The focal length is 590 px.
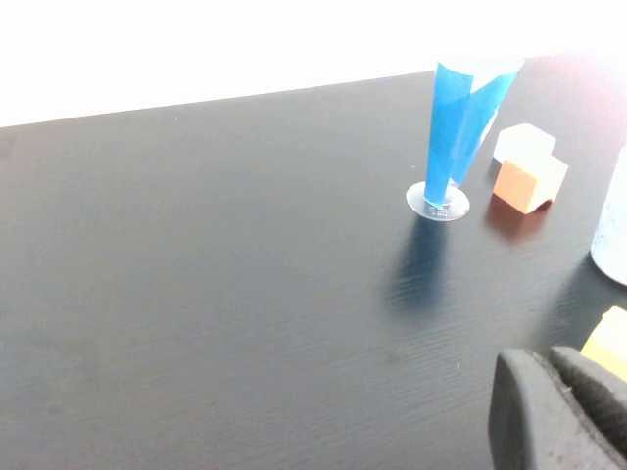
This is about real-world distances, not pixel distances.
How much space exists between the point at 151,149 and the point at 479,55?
29.5cm

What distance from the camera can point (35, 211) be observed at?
46.1 cm

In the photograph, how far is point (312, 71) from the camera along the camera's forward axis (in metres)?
0.680

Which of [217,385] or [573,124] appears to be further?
[573,124]

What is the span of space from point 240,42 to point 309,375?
397mm

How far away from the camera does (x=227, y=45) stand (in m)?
0.617

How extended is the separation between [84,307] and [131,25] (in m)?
0.304

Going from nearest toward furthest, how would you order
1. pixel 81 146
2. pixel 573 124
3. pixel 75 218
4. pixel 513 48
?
pixel 75 218, pixel 81 146, pixel 573 124, pixel 513 48

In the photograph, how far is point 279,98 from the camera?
0.642 m

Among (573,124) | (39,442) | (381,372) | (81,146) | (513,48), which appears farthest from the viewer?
(513,48)

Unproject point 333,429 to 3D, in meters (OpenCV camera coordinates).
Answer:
(0.010, 0.104, 0.331)

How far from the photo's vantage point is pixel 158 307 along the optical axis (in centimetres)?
39.1

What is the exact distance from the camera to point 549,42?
2.672ft

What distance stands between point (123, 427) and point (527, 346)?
25.1 centimetres

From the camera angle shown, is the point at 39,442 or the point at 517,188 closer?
the point at 39,442

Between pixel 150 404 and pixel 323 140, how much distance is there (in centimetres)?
32.5

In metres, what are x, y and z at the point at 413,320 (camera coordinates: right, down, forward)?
(0.066, 0.054, 0.400)

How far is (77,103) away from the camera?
1.928 feet

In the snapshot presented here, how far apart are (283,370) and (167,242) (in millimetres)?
146

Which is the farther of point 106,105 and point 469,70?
point 106,105

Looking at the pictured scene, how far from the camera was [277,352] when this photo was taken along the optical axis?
0.369 meters

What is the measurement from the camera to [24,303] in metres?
0.387

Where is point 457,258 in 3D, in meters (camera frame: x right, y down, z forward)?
(0.108, 0.013, 0.454)
